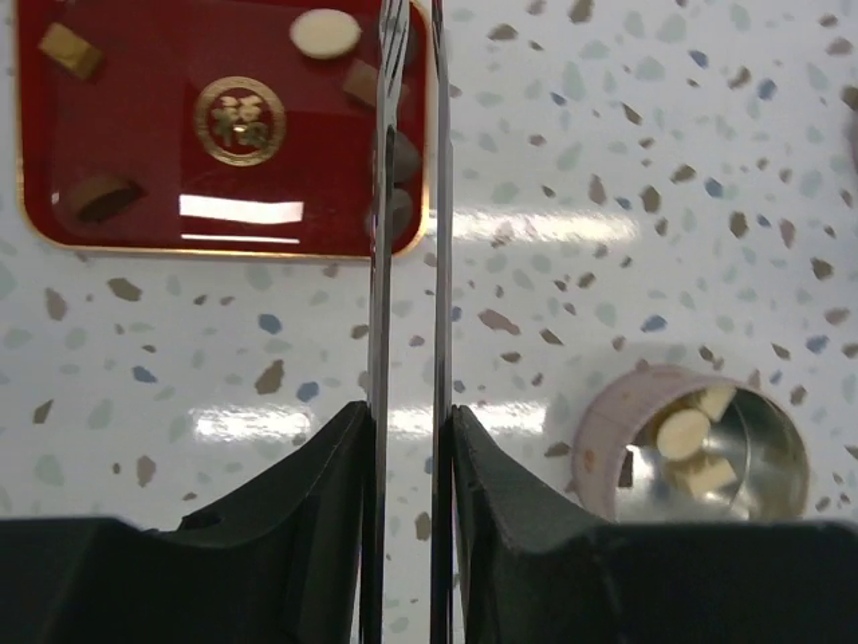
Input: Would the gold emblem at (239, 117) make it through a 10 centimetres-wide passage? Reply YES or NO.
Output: YES
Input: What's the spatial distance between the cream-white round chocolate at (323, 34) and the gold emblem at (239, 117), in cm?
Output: About 7.4 centimetres
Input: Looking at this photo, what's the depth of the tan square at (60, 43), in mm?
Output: About 299 millimetres
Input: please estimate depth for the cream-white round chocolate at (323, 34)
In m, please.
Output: About 0.318 metres
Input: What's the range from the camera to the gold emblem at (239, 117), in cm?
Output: About 32.8 centimetres
